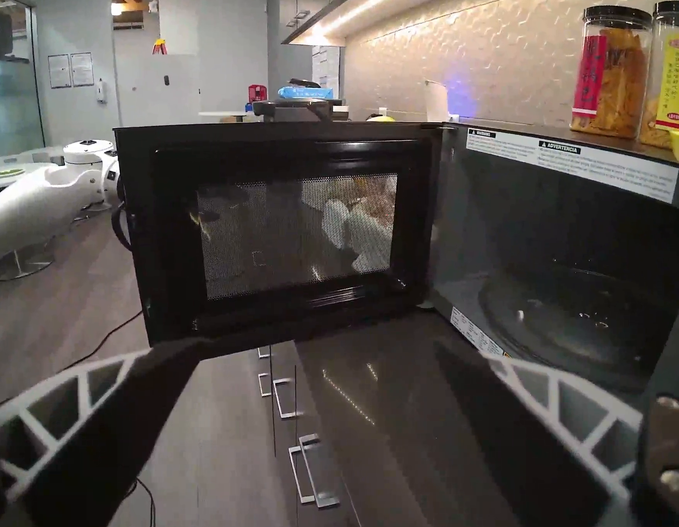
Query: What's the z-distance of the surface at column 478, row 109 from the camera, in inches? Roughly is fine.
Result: about 39 in
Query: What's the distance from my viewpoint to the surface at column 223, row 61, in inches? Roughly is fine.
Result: about 172 in
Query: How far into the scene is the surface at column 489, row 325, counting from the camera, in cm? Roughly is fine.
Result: about 51 cm
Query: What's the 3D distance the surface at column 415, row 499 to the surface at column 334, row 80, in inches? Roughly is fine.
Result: about 87 in
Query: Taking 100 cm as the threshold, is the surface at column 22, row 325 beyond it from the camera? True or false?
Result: true
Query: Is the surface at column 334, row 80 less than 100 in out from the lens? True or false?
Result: true
